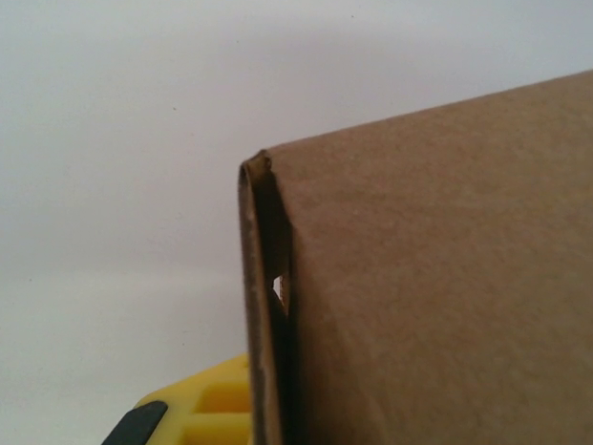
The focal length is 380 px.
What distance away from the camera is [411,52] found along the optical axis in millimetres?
359

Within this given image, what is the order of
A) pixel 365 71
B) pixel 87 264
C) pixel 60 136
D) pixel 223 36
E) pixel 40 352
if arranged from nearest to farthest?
1. pixel 40 352
2. pixel 87 264
3. pixel 60 136
4. pixel 223 36
5. pixel 365 71

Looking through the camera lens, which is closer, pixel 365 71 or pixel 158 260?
pixel 158 260

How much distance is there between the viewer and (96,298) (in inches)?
8.64

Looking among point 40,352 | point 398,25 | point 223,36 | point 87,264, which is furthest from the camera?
point 398,25

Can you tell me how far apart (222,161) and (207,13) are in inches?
5.48

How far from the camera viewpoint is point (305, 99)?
30.7 cm

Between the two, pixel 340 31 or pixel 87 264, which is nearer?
pixel 87 264

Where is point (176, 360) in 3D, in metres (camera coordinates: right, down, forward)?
(-0.071, 0.082, 0.220)

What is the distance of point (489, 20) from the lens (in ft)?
1.339

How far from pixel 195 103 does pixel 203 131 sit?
24mm

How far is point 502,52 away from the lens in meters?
0.395

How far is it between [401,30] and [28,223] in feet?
1.171

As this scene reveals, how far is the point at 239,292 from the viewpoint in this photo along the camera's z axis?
0.796 ft

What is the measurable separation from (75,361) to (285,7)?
0.323m

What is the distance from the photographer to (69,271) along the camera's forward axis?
220 millimetres

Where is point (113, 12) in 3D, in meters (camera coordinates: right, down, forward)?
(-0.143, -0.164, 0.288)

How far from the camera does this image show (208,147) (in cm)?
27.1

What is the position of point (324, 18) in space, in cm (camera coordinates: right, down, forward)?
(2.6, -18.8, 34.5)

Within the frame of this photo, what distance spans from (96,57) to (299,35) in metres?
0.166

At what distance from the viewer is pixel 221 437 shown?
6.1cm

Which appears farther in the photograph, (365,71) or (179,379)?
(365,71)

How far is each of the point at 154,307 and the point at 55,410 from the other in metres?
0.071
